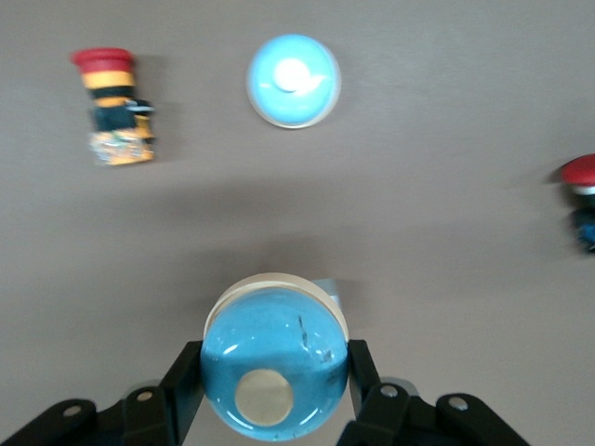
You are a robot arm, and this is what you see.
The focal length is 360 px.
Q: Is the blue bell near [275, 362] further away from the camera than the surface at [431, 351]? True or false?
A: False.
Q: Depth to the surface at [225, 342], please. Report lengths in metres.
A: 0.128 m.
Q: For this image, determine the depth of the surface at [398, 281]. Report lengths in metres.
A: 0.300 m.
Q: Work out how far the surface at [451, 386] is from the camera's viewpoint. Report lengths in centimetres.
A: 32.3 cm.
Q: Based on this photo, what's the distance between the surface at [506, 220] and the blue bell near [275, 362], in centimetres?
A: 24.3 cm.
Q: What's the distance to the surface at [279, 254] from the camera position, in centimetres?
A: 29.7 cm.
